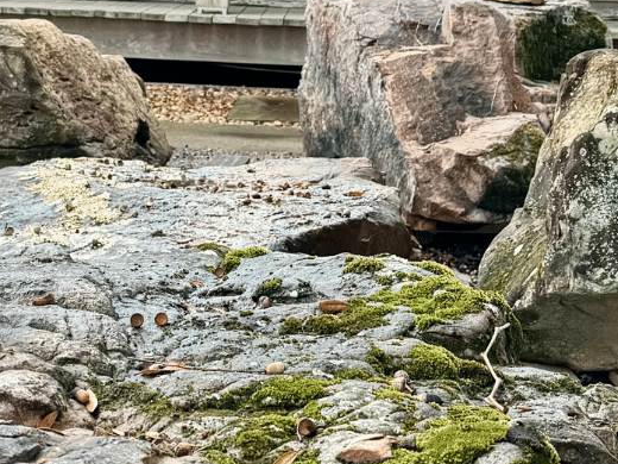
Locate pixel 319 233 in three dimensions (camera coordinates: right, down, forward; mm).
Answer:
(30, 7, 5091)

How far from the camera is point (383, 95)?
7.45m

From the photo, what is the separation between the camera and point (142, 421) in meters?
3.06

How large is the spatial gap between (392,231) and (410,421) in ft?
8.41

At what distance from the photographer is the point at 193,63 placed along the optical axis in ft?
47.5

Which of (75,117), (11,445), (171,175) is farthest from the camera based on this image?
(75,117)

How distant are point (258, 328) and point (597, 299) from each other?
192cm

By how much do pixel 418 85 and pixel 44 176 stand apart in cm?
215

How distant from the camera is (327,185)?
19.7 ft

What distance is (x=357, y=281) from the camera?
413 cm

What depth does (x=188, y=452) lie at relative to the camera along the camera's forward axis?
2.85 m

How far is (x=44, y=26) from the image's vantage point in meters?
8.16

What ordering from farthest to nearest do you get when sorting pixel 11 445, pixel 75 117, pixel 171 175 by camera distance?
1. pixel 75 117
2. pixel 171 175
3. pixel 11 445

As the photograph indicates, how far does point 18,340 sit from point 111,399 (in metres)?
0.32

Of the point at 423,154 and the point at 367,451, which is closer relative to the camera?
the point at 367,451

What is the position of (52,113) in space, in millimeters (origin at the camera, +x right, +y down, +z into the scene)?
(-1236, -572, 7761)

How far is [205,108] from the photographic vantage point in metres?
14.2

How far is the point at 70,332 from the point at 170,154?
5830mm

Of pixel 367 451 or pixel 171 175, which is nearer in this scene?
pixel 367 451

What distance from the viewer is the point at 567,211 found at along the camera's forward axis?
531 centimetres

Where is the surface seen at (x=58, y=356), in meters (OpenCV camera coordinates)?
(-0.52, 0.26, 3.34)

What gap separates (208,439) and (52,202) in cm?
262

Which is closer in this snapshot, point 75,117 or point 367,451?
point 367,451
